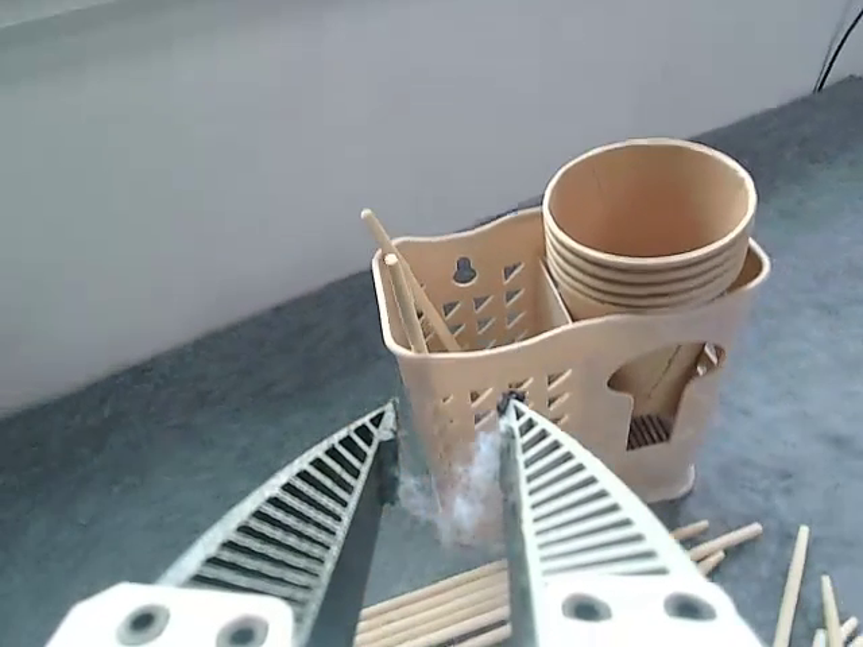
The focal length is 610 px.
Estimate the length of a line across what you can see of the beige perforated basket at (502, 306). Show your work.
Physical span ≈ 12.9 cm
Edge pixels: (397, 360), (729, 351)
Apparent span = sqrt((729 - 397)^2 + (360 - 351)^2) = 332 px
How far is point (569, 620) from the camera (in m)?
0.07
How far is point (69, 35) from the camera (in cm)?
32.8
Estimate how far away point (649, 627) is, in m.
0.07
